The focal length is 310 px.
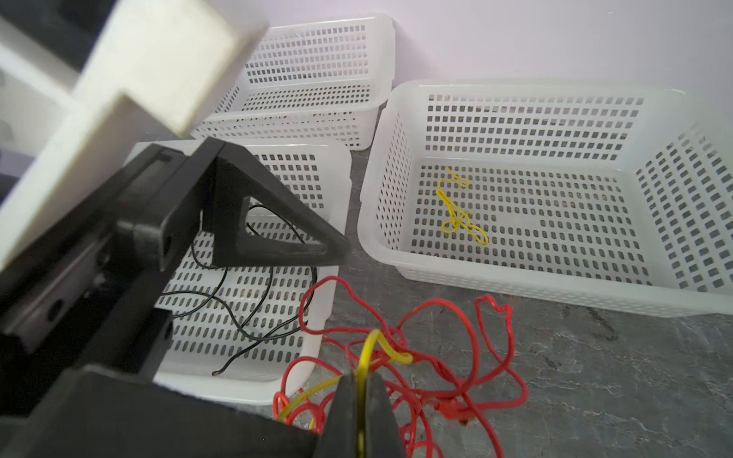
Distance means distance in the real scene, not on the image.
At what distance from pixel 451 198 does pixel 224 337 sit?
32.3cm

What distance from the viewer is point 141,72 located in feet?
0.199

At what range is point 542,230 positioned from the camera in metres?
0.383

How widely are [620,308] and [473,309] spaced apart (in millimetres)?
132

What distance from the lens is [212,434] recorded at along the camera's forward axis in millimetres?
73

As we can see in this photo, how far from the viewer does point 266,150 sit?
1.237ft

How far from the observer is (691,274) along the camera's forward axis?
31.3cm

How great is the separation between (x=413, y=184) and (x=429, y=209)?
0.046m

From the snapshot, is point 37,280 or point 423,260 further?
point 423,260

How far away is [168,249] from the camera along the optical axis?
112 millimetres

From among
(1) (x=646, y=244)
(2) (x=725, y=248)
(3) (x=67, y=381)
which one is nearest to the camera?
(3) (x=67, y=381)

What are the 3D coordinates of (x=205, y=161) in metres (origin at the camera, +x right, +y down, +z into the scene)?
(-0.071, -0.028, 0.134)

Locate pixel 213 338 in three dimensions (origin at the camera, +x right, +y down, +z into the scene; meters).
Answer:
(-0.174, 0.116, 0.352)

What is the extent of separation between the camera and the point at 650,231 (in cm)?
36.2

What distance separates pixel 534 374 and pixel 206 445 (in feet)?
1.046

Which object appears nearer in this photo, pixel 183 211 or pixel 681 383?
pixel 183 211

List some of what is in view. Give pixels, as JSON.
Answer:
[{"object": "yellow cable", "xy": [370, 346]}]

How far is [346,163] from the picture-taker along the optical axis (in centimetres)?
34.1
